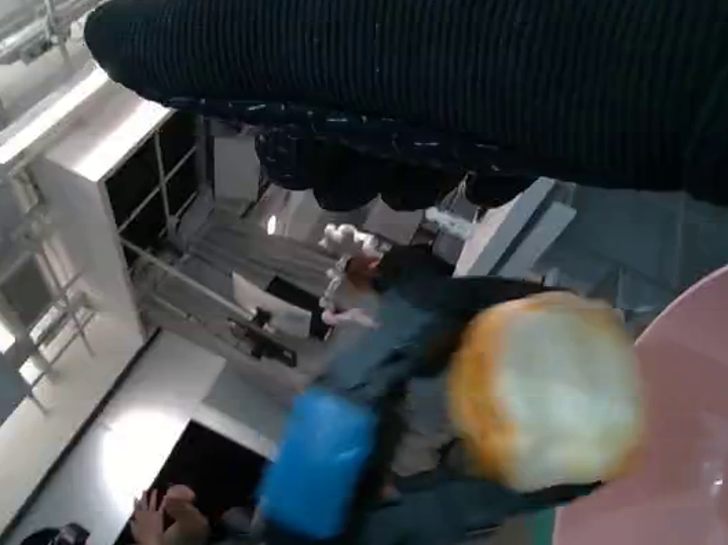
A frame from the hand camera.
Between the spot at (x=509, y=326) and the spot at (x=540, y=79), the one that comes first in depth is the spot at (x=540, y=79).
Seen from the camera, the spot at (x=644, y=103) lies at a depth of 0.072 metres.
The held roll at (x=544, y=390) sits 0.133 metres from the camera.
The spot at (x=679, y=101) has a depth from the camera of 0.071 metres.
